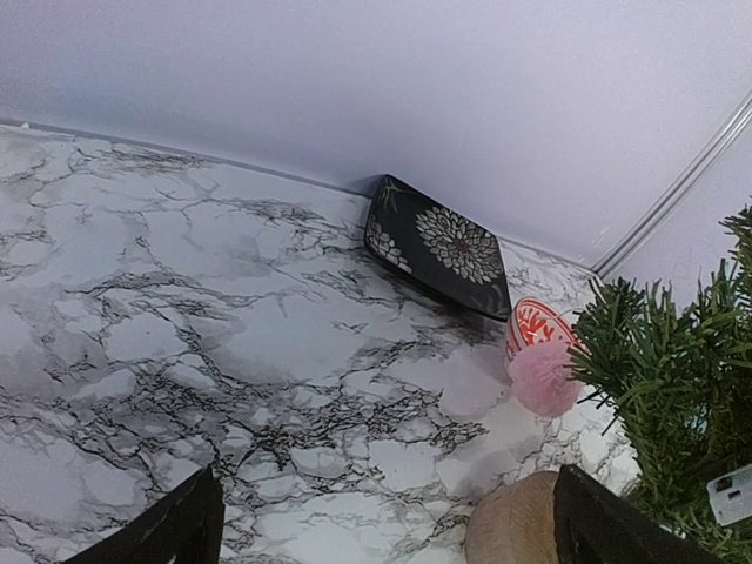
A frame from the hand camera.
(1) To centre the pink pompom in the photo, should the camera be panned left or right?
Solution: Right
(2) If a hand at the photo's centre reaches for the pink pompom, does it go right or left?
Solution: Right
